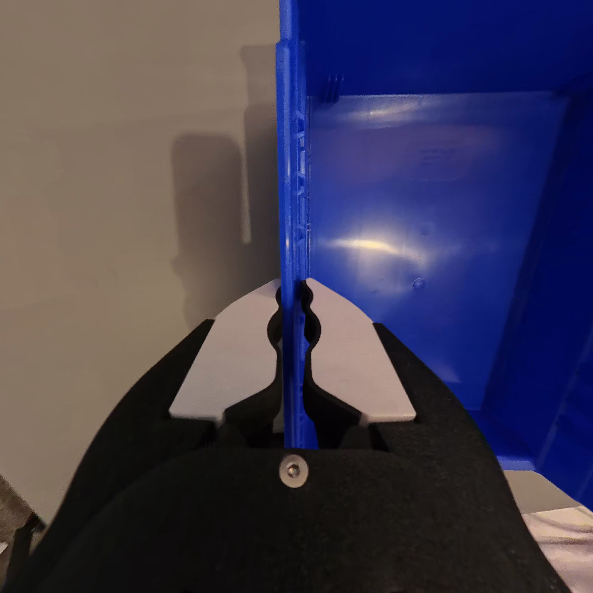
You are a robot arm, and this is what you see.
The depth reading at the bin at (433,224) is 0.194m.
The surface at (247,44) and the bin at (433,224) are 0.178m apart.
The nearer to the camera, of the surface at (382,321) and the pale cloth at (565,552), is the surface at (382,321).
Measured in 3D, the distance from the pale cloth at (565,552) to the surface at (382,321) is 0.374m.
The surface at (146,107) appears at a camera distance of 0.172m.
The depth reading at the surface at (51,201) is 0.192m.
